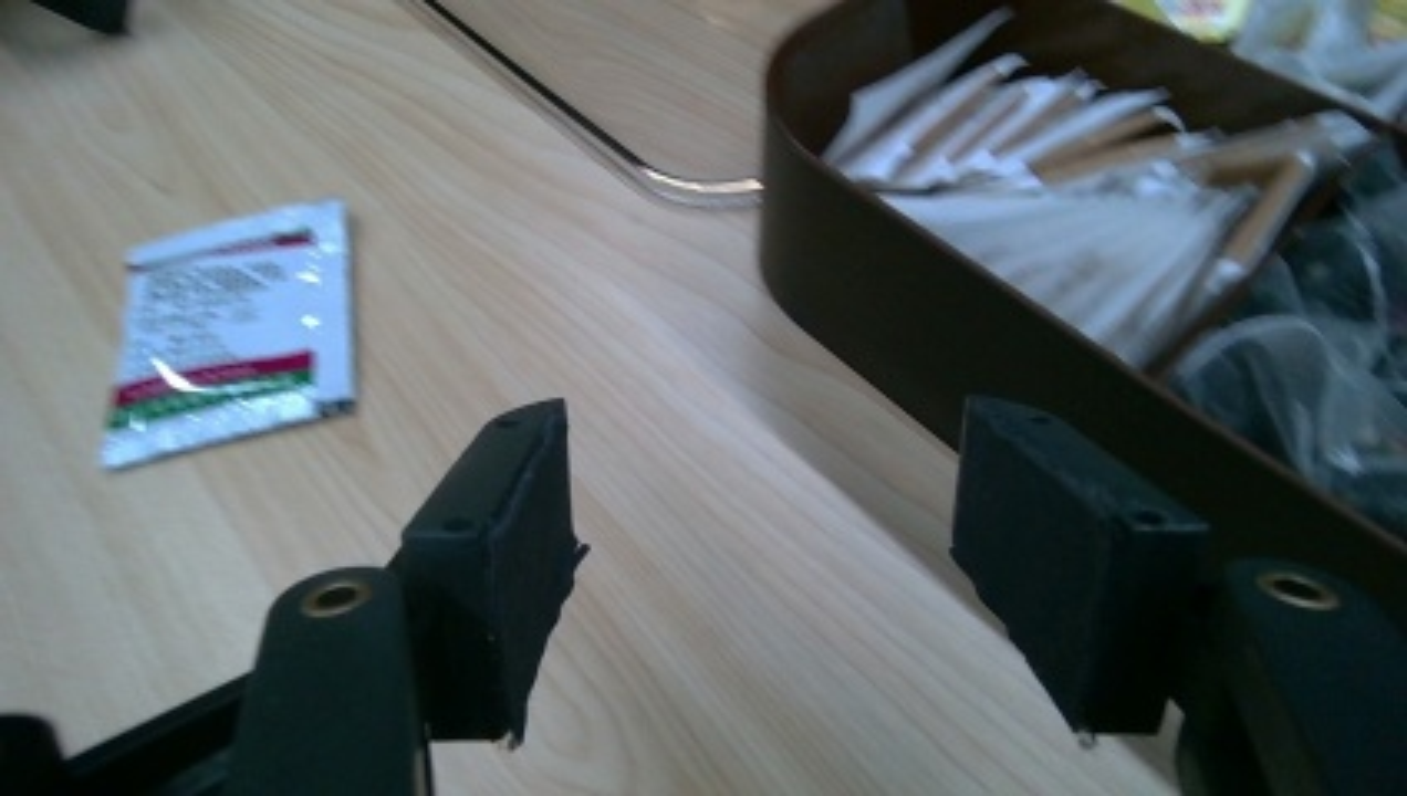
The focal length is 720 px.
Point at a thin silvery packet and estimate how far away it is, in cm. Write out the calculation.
Position in the image: (237, 359)
Endpoints: (119, 357), (351, 300)
Size in the image = sqrt((351 - 119)**2 + (357 - 300)**2) = 239 px
Real size ~ 7.1 cm
Depth = focal length * real size / size in the image = 720 * 7.1 / 239 = 21.4 cm
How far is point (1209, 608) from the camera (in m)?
0.068
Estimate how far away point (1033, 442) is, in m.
0.083
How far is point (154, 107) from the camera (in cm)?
28.7
